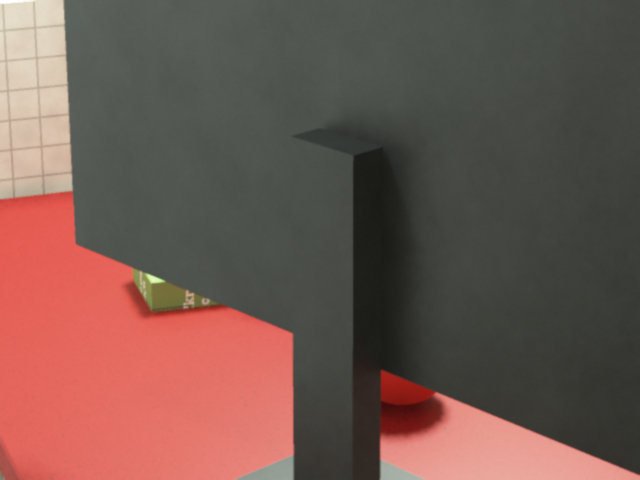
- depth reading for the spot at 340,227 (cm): 120
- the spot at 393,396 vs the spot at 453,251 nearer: spot at 453,251
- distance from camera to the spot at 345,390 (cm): 123
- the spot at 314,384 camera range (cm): 125
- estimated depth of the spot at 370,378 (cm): 124
